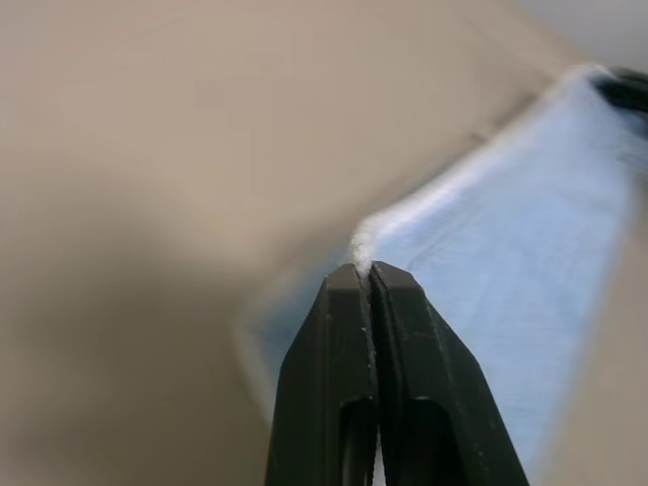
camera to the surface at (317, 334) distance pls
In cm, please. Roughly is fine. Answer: 7 centimetres.
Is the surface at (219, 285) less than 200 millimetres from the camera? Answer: Yes.
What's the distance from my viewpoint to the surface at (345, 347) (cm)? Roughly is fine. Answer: 6 centimetres.
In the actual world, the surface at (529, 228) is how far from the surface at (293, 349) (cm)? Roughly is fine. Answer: 19 centimetres.
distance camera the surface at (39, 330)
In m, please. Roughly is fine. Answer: 0.11 metres.
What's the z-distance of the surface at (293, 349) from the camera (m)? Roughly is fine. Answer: 0.07 metres.
